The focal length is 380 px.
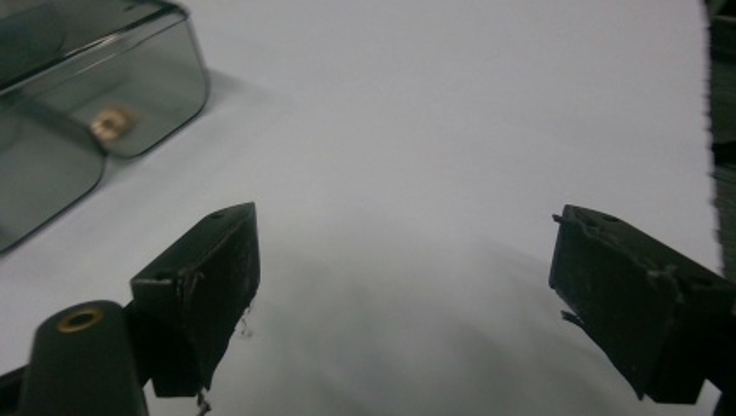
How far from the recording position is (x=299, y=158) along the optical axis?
17.2 centimetres

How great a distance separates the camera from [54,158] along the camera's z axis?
138 mm

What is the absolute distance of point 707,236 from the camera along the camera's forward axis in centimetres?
14.5

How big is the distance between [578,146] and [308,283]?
0.141 meters

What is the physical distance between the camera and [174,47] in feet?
0.536

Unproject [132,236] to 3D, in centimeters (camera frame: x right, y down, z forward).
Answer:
(-8.9, 1.1, 14.3)

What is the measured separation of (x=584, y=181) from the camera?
16.3 cm

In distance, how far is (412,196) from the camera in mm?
157

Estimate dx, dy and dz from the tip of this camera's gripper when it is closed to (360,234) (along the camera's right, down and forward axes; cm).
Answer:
(-1.1, 0.2, 3.2)

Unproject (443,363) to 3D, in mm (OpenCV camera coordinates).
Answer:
(23, 47, 114)

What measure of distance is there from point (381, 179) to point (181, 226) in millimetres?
83

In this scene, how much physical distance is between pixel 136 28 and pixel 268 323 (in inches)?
4.99

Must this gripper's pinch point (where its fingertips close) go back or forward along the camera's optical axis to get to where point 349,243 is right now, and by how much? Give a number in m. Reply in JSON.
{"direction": "forward", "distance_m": 0.029}

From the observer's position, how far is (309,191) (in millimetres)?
159

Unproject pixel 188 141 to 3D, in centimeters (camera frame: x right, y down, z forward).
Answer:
(-8.5, -3.2, 17.9)

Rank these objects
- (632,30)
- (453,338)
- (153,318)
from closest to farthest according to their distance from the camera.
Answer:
(153,318) < (453,338) < (632,30)

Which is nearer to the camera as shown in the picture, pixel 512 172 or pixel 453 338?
pixel 453 338

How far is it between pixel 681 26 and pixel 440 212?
247mm

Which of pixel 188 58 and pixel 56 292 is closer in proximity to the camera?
pixel 56 292

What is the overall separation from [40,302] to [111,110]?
7.6cm

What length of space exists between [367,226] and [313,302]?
37mm

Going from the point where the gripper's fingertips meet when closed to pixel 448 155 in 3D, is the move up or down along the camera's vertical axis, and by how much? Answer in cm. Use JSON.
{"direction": "up", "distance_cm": 3.3}

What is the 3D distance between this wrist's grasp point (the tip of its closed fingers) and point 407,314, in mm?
29

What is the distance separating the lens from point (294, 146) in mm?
177

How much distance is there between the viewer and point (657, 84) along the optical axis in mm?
212

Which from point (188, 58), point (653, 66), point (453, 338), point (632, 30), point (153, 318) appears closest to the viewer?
point (153, 318)

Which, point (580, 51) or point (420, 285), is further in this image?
point (580, 51)
